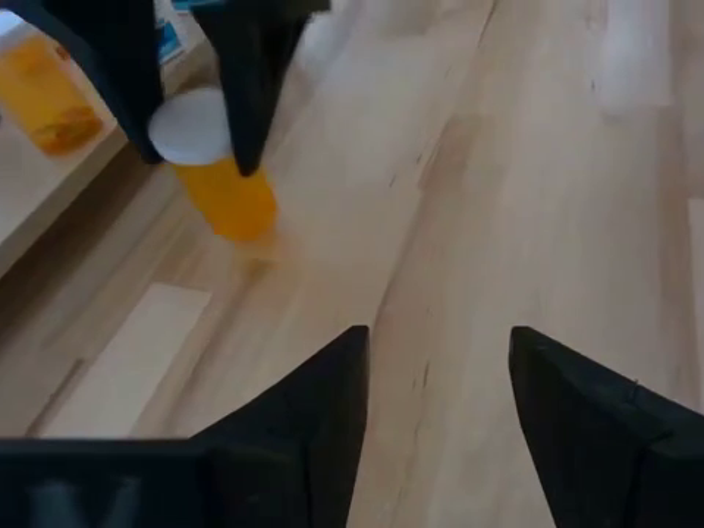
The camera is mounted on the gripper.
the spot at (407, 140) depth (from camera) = 314 millimeters
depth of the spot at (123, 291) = 285 millimeters
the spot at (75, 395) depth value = 247 millimeters
